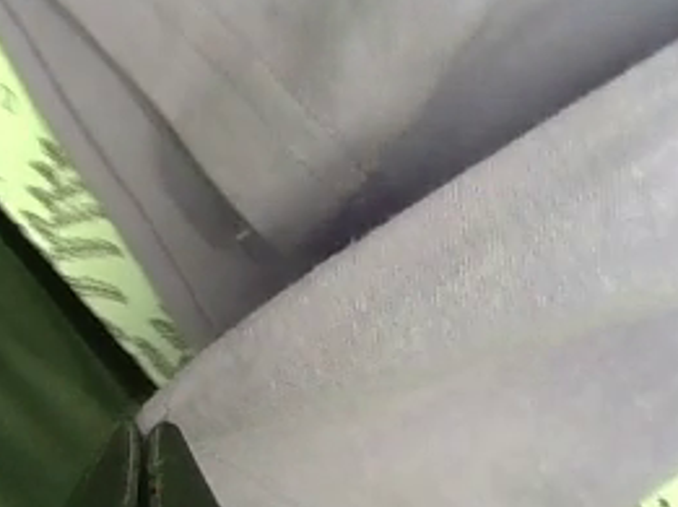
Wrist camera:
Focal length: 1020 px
How far away from the viewer does the point at (429, 256) sit?
0.150 m

What's the depth of the point at (354, 6) in this frame?
0.196 m

Estimate depth: the point at (544, 191).
0.152 m

How far does the point at (429, 256) sit from the point at (102, 232)?
0.081 m

Which is further into the scene, the point at (666, 256) or the point at (105, 11)?
The point at (105, 11)

From this vantage point, how far off is the point at (671, 419)?
0.193 m

How far is it from the point at (105, 11) over to the point at (671, 419)?
0.129 m

what is distance of the point at (102, 232) to the camera
0.204 m

